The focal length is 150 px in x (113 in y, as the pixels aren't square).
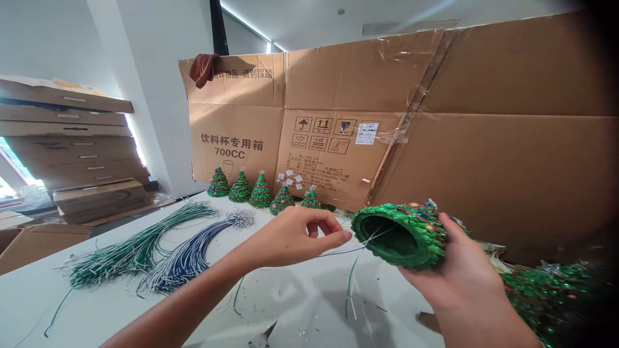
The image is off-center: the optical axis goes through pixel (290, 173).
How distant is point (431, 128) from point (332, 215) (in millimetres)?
432

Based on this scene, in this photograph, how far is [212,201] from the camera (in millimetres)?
639

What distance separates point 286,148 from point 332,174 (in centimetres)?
22.0

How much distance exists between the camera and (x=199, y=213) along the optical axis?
540 millimetres

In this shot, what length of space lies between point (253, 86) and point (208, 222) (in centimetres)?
64.8

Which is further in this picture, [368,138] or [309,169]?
[309,169]

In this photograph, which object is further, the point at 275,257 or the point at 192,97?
the point at 192,97

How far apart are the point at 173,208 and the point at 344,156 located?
682mm

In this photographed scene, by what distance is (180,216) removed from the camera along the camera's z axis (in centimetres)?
50.6

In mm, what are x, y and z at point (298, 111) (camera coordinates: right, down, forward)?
(29, -288, 535)

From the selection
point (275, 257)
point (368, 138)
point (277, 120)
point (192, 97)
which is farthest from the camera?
point (192, 97)

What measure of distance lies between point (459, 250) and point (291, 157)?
51.2cm

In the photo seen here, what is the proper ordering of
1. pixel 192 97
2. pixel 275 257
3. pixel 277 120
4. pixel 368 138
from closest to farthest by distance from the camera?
pixel 275 257 → pixel 368 138 → pixel 277 120 → pixel 192 97

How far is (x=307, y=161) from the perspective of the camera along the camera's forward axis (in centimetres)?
58.0

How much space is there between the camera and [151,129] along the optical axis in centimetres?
130.5

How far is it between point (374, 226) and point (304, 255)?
0.484ft

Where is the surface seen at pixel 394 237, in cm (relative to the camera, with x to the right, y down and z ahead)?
(15.9, 12.8, 23.4)

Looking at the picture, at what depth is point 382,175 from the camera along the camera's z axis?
0.501m

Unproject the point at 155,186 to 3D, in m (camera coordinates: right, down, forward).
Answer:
(-1.769, 0.218, 2.006)

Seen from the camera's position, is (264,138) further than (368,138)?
Yes

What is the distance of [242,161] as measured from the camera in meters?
0.691

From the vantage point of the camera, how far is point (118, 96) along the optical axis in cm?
134.9

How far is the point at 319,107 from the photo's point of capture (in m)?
0.496
